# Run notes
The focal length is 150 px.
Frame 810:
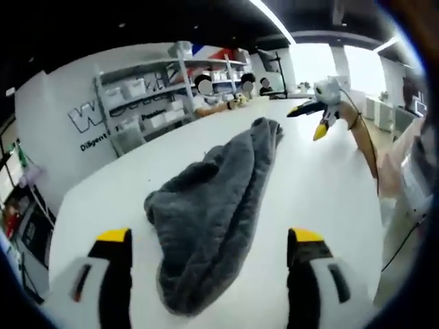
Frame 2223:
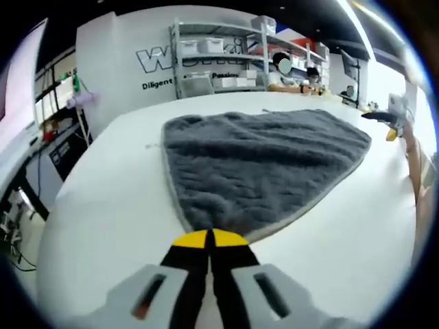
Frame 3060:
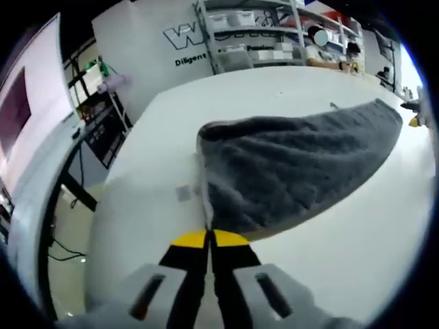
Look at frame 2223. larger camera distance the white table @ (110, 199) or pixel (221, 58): pixel (221, 58)
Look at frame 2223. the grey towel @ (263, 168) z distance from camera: 18.6 centimetres
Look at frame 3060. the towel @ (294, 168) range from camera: 14.0 centimetres
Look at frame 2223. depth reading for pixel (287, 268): 8.6 centimetres
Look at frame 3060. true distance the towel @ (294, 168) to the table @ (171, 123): 33.0 centimetres
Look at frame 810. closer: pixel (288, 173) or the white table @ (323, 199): the white table @ (323, 199)
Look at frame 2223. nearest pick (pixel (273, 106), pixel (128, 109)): pixel (273, 106)
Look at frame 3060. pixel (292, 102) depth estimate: 31.5 centimetres
